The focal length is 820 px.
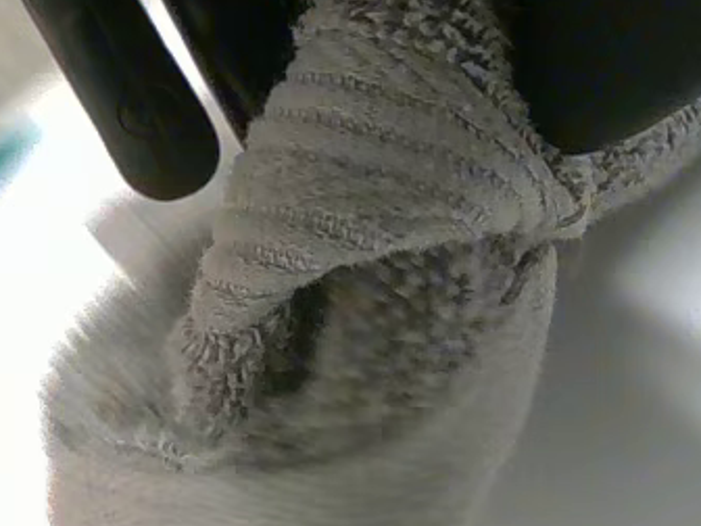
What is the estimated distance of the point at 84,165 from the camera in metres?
0.441

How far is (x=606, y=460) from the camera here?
0.155 m

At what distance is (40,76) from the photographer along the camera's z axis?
0.676 metres

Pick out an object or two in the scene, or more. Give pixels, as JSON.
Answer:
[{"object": "grey towel", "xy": [364, 301]}]

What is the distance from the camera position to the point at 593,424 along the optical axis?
161 millimetres

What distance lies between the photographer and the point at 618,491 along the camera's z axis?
151mm

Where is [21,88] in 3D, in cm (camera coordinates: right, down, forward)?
(-27.2, -14.5, 67.6)

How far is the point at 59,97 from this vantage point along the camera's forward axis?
0.584 meters

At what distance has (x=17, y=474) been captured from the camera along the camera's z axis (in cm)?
27.1

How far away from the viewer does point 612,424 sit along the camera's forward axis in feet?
0.522
